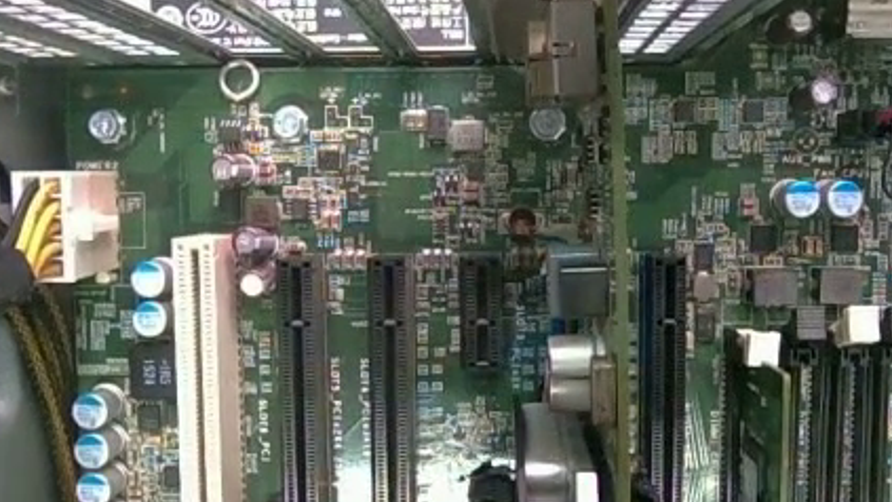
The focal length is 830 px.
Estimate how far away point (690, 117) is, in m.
0.189
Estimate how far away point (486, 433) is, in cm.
19.4
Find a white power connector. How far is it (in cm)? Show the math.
Position in the image: (87, 195)
Endpoints: (65, 171), (65, 281)
Apparent size = 281 − 171 = 110 px
True size ≈ 2.2 cm
Depth = focal length × true size / apparent size = 830 × 2.2 / 110 = 16.6 cm
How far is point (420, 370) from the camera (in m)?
0.193
